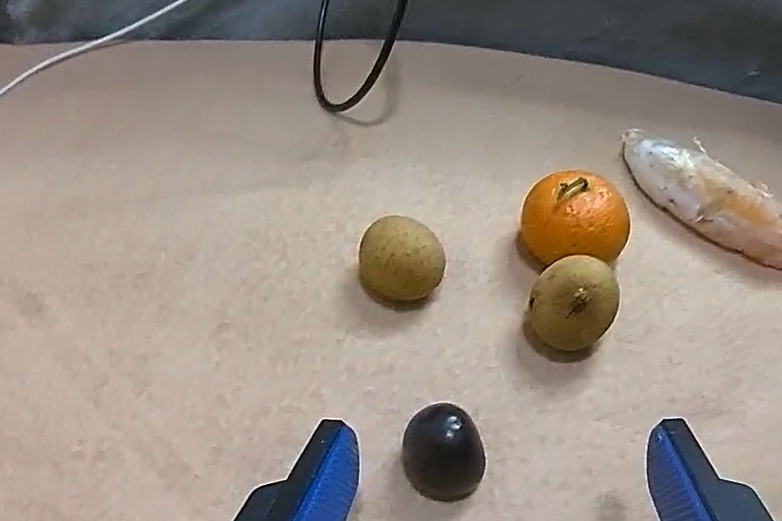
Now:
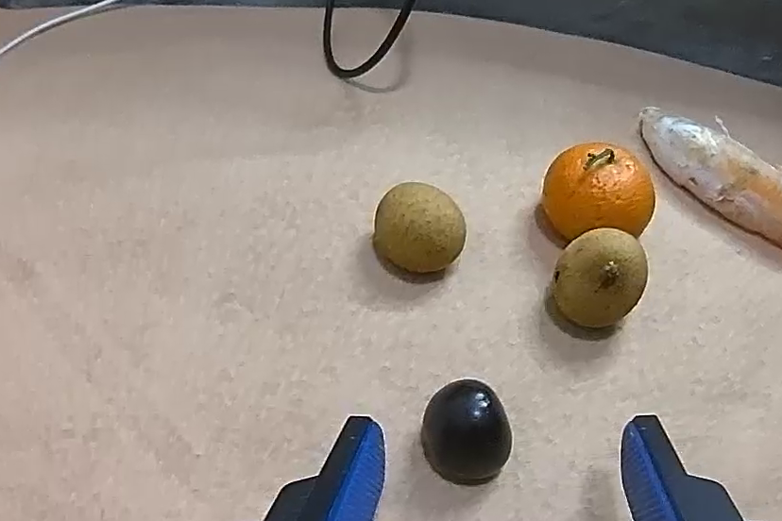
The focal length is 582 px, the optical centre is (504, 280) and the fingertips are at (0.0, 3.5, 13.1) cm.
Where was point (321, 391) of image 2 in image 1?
[309, 415]
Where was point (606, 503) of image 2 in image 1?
[578, 518]
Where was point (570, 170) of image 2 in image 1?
[545, 199]
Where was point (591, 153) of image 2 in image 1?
[565, 182]
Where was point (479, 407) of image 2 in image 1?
[451, 429]
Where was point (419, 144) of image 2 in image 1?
[404, 176]
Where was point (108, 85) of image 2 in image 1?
[109, 122]
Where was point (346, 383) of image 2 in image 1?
[332, 408]
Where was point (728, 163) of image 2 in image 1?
[705, 184]
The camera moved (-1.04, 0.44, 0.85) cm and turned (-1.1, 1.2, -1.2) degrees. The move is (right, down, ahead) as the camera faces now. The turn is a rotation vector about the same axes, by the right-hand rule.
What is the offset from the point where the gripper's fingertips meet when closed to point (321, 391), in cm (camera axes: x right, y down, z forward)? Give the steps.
In image 1: (309, 415)
Lens distortion: too large to triangulate
Depth by eye ~ 13.9 cm
Right of the camera ~ -4.6 cm
Down from the camera ~ 2.8 cm
Offset = (right, down, depth) - fingertips = (-4.6, 2.8, 13.9) - (0.0, 3.5, 13.1) = (-4.6, -0.7, 0.8) cm
Between the fingers? maybe
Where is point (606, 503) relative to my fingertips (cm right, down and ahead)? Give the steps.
In image 1: (578, 518)
Lens distortion: noticeable, but triangulation still works here
With the camera's turn undone = (578, 518) rotated by (1.1, -1.2, 1.2) degrees = (560, 506)
Disparity in x = 560 - 606 = -46 px
Pixels from centre = 560 - 504 = 56 px
Depth = (focal length * move right - pixels from centre * move ahead) / disparity = (582 * (-1.04) - 56 * 0.85) / (-46) = (-605.28 - 47.6) / (-46) = -652.88 / (-46) = 14.2 cm
Right of the camera ~ 2.7 cm
Down from the camera ~ 5.8 cm
Offset = (right, down, depth) - fingertips = (2.7, 5.8, 14.2) - (0.0, 3.5, 13.1) = (2.7, 2.3, 1.1) cm
Between the fingers? no
